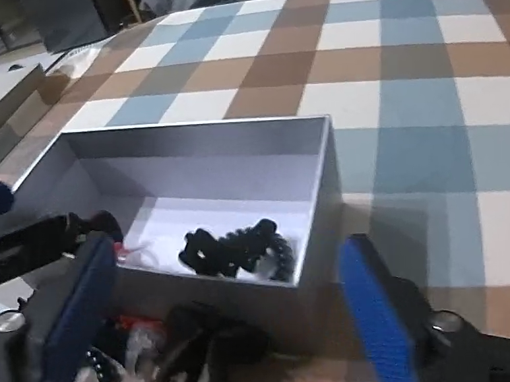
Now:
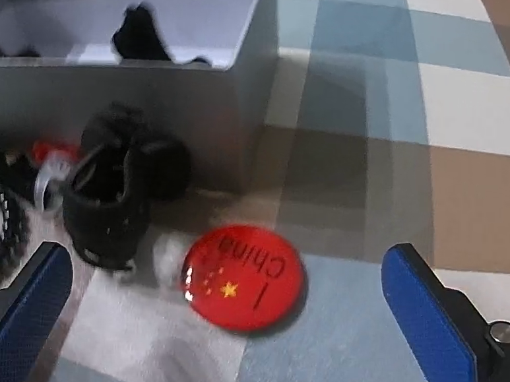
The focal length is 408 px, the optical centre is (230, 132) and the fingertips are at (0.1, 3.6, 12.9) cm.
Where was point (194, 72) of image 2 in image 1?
[265, 287]
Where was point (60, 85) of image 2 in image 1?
[144, 283]
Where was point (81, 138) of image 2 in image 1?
[166, 317]
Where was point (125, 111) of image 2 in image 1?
[206, 307]
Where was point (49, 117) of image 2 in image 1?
[135, 300]
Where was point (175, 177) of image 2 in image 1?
[252, 353]
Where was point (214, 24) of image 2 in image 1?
[279, 184]
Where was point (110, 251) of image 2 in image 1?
out of view
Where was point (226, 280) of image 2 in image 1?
out of view
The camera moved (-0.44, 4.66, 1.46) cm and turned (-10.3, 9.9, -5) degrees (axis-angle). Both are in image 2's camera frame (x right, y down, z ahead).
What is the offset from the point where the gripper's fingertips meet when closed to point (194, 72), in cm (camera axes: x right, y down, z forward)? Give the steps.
Same point in image 1: (265, 287)
Lens distortion: small
With the camera's turn undone = (265, 287) rotated by (10.3, -9.9, 5) degrees = (184, 207)
Disparity in y = 207 - 72 = 135 px
Pixels from centre = 207 - 132 = 75 px
Depth = (focal length · move down - pixels from centre · move ahead) / disparity = (408 · 4.66 - 75 · 1.46) / 135 = (1901.28 - 109.5) / 135 = 1791.78 / 135 = 13.3 cm
Right of the camera = (x - centre x) · depth / focal length = (194 - 230) · 13.3 / 408 = -1.2 cm
Down from the camera = (y - centre y) · depth / focal length = (72 - 132) · 13.3 / 408 = -2.0 cm
Offset = (right, down, depth) - fingertips = (-1.2, -2.0, 13.3) - (0.1, 3.6, 12.9) = (-1.3, -5.6, 0.4) cm
Between the fingers? no
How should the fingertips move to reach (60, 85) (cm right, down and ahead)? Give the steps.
Same point in image 1: (144, 283)
Lens distortion: too large to triangulate
Estimated depth ≈ 14.2 cm
Right of the camera ≈ -6.4 cm
Down from the camera ≈ -1.8 cm
Offset = (right, down, depth) - fingertips = (-6.4, -1.8, 14.2) - (0.1, 3.6, 12.9) = (-6.5, -5.4, 1.3) cm
Between the fingers? no
